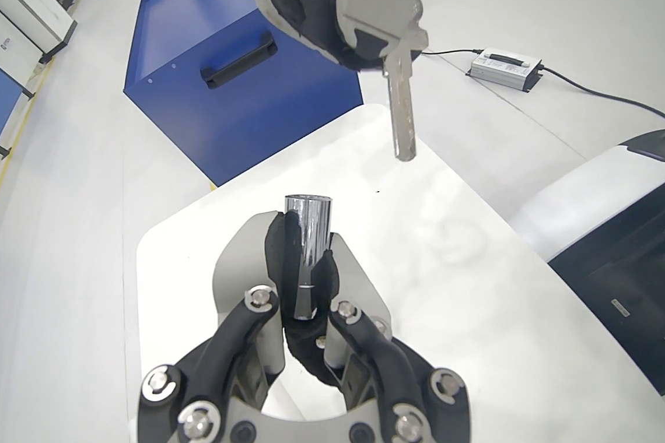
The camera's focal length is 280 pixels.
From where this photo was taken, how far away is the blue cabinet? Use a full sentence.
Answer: By my estimate, the blue cabinet is 47.6 centimetres from the camera.
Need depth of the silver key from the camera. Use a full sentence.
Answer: The photo places the silver key at a depth of 9.1 centimetres.
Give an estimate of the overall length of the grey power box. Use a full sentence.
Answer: End to end, the grey power box spans about 28.5 centimetres.
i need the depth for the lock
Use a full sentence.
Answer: The estimated depth of the lock from the camera is 10.9 centimetres.
